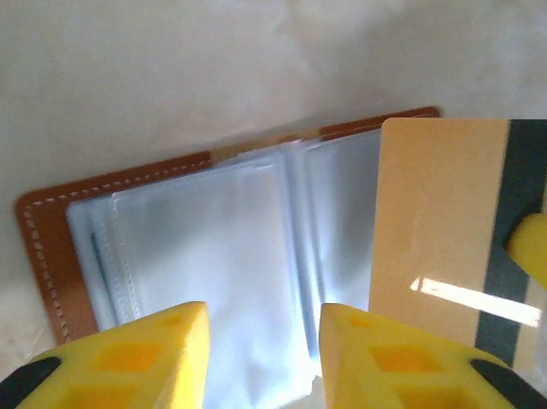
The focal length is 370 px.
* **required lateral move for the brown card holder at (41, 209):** left
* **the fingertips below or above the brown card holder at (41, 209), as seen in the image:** below
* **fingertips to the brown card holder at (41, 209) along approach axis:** 2.1 cm
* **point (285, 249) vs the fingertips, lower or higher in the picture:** higher
